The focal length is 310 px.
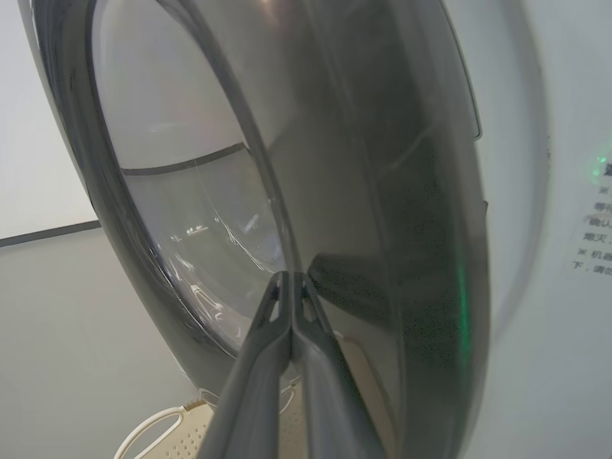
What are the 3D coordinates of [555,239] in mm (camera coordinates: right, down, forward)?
(86, 3, 111)

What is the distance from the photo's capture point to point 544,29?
8.9 centimetres

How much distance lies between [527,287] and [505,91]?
0.074 m

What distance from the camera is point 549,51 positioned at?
0.297 ft

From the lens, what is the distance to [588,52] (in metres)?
0.086

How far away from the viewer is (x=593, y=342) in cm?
11.9

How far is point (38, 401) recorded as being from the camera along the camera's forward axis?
22.66 inches

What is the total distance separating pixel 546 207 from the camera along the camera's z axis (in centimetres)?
10.8

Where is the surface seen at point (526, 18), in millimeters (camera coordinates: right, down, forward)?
(64, -61, 90)

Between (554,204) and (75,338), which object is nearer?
(554,204)

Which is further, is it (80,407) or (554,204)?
(80,407)

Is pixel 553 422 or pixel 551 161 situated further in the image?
pixel 553 422

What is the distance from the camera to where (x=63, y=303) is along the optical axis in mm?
849

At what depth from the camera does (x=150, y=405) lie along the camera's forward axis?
0.560 meters

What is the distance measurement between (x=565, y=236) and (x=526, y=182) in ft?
0.073

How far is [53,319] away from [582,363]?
105.9 centimetres

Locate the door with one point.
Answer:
(383, 192)

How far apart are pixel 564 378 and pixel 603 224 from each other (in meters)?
0.071
